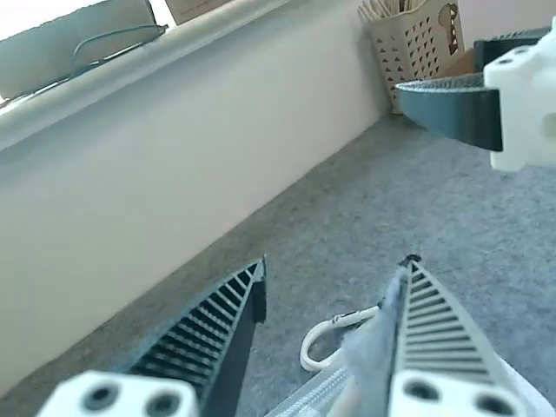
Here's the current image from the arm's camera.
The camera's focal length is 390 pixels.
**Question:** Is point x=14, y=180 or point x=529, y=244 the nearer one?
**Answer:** point x=529, y=244

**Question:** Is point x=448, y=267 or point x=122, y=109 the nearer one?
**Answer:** point x=448, y=267

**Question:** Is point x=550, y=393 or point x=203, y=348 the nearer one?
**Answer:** point x=203, y=348

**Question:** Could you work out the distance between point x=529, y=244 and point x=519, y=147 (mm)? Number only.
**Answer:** 261

